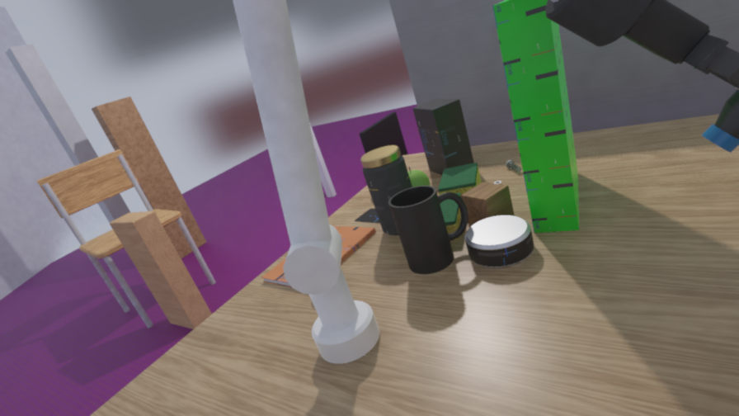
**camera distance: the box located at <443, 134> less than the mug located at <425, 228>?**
no

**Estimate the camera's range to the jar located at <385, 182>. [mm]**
647

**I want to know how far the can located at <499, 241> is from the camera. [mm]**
508

